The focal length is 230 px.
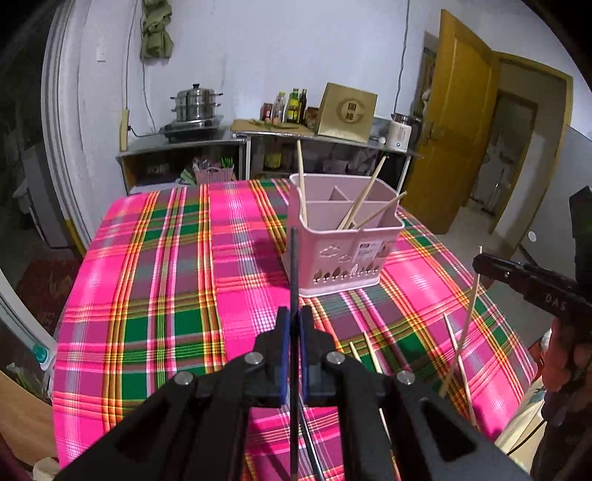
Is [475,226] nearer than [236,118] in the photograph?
No

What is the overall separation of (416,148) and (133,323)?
5.469 ft

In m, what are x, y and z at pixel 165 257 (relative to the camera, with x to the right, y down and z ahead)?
(-0.212, 0.006, 0.335)

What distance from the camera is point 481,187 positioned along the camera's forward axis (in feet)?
8.57

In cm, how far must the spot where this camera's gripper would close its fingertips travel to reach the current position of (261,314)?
16.4

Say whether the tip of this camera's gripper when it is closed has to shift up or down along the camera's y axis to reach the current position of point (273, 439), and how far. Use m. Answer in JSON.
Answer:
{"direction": "down", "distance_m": 0.147}

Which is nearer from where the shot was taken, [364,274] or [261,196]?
[364,274]

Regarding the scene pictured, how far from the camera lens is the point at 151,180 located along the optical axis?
112.7 centimetres

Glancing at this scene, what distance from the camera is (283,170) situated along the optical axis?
1512 millimetres

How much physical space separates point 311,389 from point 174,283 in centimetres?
29.4

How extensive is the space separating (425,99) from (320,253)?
5.312 ft

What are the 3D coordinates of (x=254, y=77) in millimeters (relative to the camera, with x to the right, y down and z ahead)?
(-253, -1166, 1158)

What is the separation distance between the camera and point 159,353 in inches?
8.55

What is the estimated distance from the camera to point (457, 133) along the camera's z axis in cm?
122.1

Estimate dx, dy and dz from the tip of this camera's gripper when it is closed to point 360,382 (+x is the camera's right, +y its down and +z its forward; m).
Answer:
(0.023, 0.008, -0.065)

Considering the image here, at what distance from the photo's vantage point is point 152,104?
108.7 centimetres

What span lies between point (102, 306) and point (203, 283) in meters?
0.17

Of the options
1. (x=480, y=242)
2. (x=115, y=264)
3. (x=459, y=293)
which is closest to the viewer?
(x=115, y=264)

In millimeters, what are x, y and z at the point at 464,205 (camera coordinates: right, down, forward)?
(2671, -752, 2755)

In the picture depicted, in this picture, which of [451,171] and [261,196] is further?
[451,171]

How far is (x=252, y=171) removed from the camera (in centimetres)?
147.2

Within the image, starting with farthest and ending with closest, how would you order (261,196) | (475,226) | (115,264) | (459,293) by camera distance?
(475,226)
(261,196)
(459,293)
(115,264)

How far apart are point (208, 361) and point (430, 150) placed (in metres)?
1.73

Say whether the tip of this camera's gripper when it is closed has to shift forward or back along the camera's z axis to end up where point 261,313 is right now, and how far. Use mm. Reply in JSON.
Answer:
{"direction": "forward", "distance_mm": 154}

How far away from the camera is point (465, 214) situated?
2.52m

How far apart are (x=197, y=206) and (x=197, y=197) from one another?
0.04 metres

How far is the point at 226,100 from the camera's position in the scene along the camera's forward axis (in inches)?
48.27
